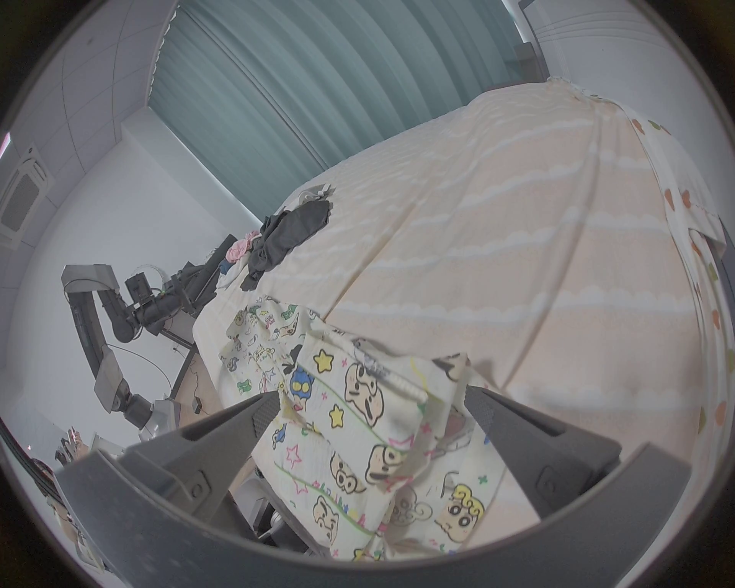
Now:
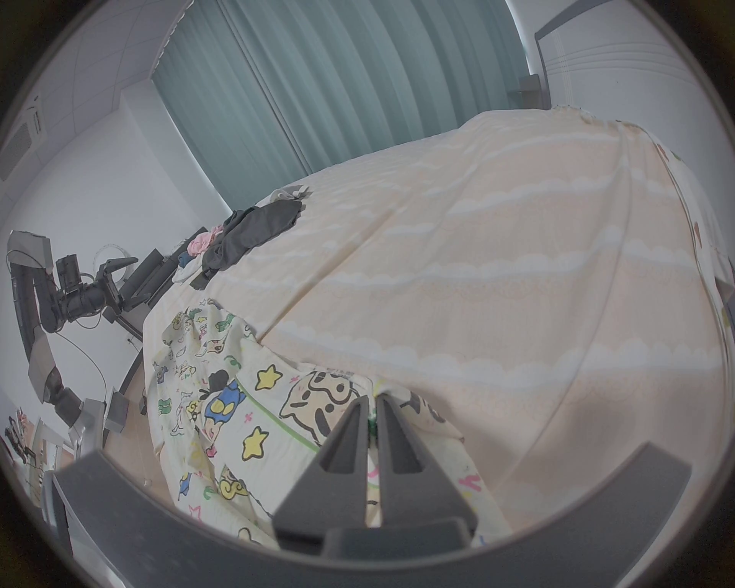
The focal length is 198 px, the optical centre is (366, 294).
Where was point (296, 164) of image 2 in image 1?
[312, 162]
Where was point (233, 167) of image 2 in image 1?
[250, 175]
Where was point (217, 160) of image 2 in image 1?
[233, 170]
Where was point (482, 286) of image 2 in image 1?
[484, 258]
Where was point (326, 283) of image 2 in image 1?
[371, 269]
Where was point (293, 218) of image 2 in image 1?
[325, 217]
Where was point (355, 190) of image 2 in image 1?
[377, 185]
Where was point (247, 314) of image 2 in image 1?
[308, 302]
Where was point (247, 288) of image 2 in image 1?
[299, 282]
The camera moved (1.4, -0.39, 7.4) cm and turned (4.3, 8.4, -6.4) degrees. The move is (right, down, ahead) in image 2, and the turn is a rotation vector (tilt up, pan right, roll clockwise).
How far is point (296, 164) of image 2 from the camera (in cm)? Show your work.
In image 1: (312, 162)
Lens distortion: too large to triangulate
Depth ~ 152.0 cm
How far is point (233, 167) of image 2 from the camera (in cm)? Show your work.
In image 1: (250, 175)
Lens distortion: too large to triangulate
Depth ~ 172.4 cm
